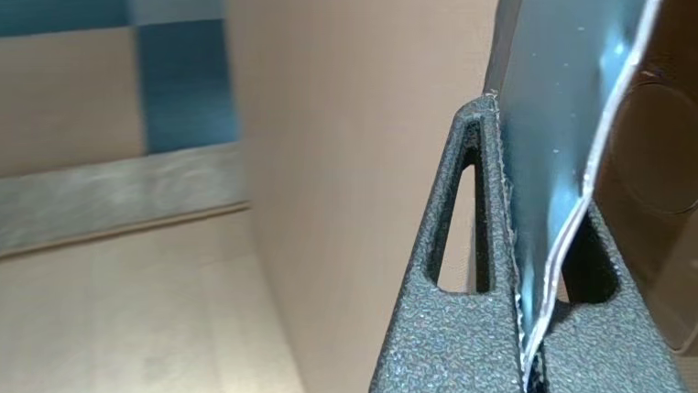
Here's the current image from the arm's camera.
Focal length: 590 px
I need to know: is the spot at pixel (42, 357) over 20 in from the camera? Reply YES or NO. YES
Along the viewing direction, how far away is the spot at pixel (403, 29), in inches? around 13.1 in
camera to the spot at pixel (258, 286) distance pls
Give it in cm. around 126.8 cm
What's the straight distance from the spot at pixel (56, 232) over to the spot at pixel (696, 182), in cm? around 143.5 cm
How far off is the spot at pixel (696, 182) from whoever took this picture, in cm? around 14.1 cm
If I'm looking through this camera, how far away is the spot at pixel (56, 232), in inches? around 54.7 in
